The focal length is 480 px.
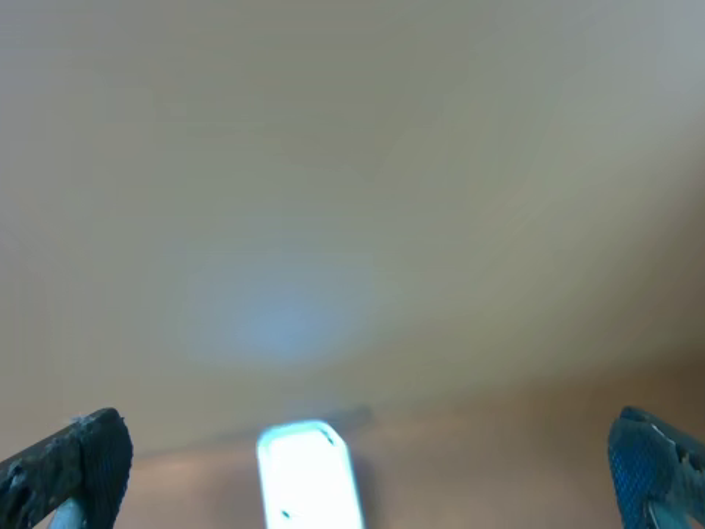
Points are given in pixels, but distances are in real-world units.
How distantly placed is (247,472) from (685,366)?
718 millimetres

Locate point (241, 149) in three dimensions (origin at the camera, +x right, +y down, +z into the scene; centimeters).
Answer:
(-9.3, -9.8, 40.8)

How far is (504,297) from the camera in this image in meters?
0.607

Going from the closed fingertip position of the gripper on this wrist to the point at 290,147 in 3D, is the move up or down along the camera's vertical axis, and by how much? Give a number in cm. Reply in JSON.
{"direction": "up", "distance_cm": 13.5}

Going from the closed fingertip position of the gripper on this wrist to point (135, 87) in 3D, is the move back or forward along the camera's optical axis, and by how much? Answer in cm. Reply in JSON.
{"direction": "forward", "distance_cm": 26.5}

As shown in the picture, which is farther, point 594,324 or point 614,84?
point 594,324

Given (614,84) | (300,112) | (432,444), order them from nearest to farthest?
(300,112) → (614,84) → (432,444)

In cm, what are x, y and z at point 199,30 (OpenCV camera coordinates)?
(-11.1, -16.9, 34.8)

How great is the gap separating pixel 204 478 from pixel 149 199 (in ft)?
1.183

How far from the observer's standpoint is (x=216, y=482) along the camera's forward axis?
0.582 meters

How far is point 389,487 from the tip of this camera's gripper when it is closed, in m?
0.547

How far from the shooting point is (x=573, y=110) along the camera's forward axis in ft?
1.525

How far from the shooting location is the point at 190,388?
1.839 feet

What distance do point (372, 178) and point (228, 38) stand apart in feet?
0.564

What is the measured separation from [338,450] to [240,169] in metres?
0.322

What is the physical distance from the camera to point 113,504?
0.303 ft

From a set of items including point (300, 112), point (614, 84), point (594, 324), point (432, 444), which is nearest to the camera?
point (300, 112)

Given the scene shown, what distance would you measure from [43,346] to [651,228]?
71.5 centimetres

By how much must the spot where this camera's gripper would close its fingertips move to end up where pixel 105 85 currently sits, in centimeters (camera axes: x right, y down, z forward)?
(-18.4, -16.4, 25.9)

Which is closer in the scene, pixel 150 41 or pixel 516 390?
pixel 150 41

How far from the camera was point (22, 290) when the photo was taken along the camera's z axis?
0.436 m

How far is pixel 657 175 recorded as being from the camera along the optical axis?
54.8cm

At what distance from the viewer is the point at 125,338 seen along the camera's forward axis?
0.496 metres

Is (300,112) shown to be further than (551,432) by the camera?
No

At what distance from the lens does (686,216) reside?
607mm

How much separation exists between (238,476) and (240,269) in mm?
279

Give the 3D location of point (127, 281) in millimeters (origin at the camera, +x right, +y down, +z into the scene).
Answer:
(-211, 16, 457)
